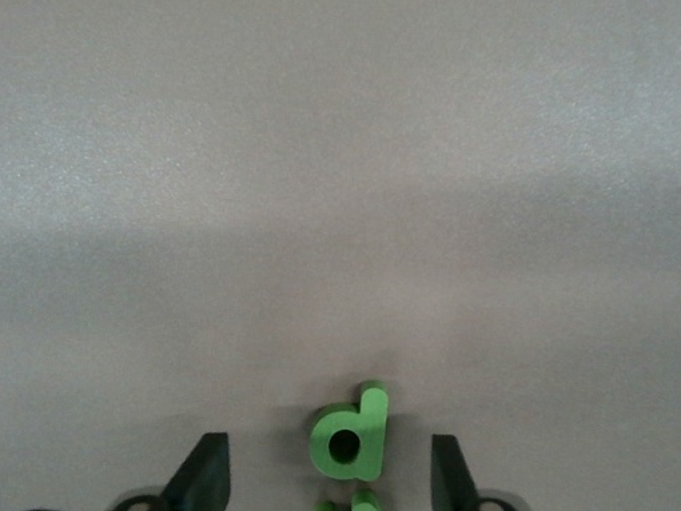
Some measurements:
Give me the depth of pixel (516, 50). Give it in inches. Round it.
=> 6 in
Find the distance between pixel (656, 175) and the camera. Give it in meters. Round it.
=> 0.16 m
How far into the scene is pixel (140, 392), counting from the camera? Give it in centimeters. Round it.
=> 17 cm
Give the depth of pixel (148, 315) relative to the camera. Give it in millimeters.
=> 169 mm
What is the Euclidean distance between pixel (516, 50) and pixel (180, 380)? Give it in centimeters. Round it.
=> 15 cm
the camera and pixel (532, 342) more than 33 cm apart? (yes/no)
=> no
